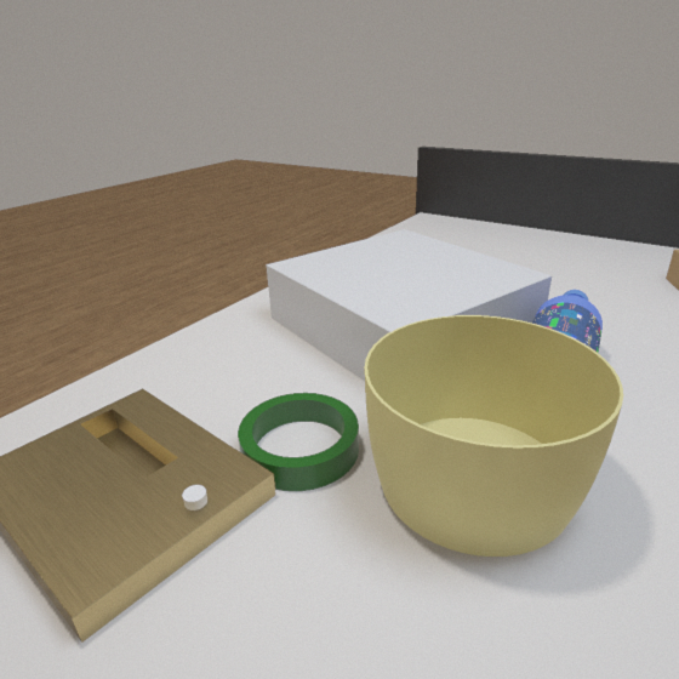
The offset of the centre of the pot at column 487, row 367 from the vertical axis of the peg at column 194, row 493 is 20.6 centimeters.
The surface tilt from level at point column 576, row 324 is 18 degrees.
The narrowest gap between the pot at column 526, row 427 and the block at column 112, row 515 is 7.4 centimeters.
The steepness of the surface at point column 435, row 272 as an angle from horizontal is 0 degrees.
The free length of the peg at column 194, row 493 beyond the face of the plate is 0.8 centimeters.
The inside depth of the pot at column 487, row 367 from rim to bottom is 9.4 centimeters.
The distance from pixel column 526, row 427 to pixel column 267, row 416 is 22.0 centimeters.
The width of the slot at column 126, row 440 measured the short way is 2.9 centimeters.
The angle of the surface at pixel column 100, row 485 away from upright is 90 degrees.
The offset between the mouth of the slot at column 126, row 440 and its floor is 2.1 centimeters.
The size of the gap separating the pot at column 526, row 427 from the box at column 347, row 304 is 3.2 centimeters.
